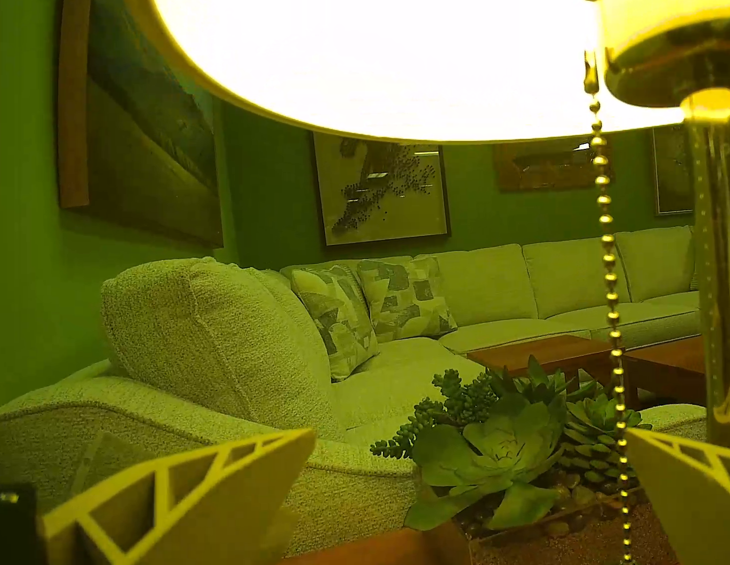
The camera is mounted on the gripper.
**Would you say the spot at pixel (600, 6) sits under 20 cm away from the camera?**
Yes

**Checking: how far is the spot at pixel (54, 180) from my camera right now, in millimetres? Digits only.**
795

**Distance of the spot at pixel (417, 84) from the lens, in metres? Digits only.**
0.162

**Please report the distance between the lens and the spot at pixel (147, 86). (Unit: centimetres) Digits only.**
118.3

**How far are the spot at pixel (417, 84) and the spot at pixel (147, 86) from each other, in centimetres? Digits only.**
122.1

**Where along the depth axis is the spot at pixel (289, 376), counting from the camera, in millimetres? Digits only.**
684

